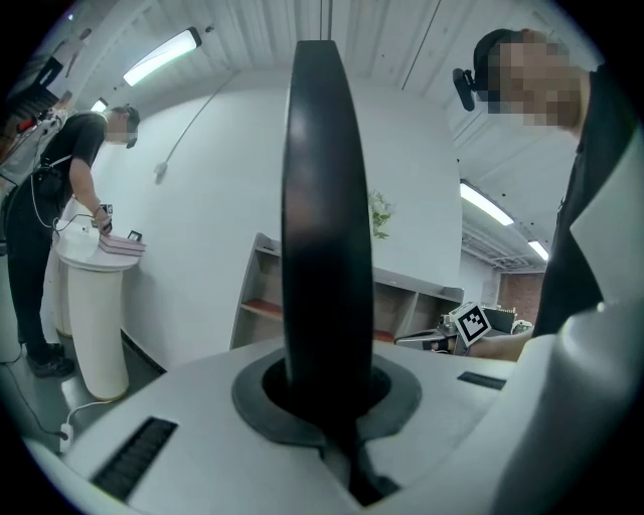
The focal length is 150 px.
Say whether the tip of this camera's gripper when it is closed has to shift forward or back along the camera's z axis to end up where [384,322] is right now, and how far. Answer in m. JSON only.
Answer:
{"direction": "forward", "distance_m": 0.507}

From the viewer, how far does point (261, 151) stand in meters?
0.71

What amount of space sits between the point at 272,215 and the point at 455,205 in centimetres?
101.7

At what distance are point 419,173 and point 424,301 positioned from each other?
689 millimetres

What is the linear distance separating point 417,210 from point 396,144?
1.428 feet

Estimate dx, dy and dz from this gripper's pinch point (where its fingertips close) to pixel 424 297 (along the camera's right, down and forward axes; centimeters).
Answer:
(48.1, 13.9, 52.7)

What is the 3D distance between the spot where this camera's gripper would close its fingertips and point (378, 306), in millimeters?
589

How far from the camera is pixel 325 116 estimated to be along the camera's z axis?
0.177 ft

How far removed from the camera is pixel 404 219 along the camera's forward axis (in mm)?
673

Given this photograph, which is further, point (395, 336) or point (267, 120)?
point (267, 120)

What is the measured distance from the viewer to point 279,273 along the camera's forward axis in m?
0.64

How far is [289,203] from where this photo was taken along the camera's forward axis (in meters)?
0.05

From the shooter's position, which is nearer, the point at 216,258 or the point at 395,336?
the point at 395,336

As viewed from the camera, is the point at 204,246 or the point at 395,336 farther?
the point at 204,246

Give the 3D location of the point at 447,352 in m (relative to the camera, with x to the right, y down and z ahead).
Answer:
(0.247, 0.189, 0.220)

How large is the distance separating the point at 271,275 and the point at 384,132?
1034mm

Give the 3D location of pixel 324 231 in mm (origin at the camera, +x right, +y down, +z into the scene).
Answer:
(1, -9, 51)

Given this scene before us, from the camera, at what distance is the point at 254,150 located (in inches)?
28.05

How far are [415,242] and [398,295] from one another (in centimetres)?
26.5

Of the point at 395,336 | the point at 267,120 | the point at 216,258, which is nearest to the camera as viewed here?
the point at 395,336

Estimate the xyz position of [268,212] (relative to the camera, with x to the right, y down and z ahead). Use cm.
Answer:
(-25.3, -20.9, 67.4)

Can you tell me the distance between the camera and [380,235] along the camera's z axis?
556 mm

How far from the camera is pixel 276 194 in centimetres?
68.5

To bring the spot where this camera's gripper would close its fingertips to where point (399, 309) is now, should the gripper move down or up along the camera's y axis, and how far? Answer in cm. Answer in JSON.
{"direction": "down", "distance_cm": 16.8}

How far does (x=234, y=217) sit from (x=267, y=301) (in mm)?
430

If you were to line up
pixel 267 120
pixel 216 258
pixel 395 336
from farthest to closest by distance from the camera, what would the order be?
pixel 267 120 → pixel 216 258 → pixel 395 336

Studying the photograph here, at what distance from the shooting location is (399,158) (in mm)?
711
